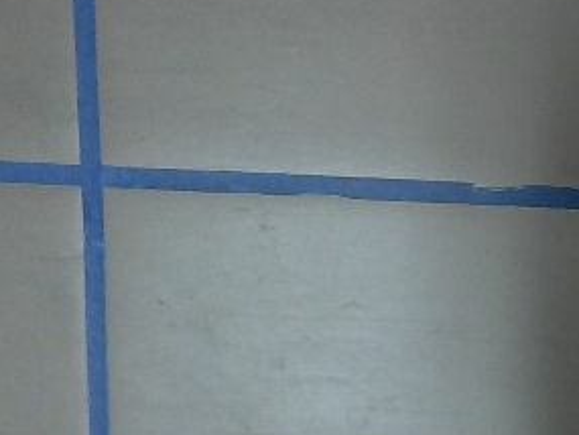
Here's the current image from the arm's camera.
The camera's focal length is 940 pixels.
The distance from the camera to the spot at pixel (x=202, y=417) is 46 cm.
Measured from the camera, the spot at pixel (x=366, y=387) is 44 cm away.
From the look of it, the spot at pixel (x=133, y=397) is 47 cm from the camera.
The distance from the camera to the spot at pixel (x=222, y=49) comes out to 43 cm.
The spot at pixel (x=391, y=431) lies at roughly 44 cm from the camera.
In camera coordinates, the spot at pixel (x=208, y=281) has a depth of 45 cm.
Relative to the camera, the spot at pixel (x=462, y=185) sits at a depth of 42 cm.
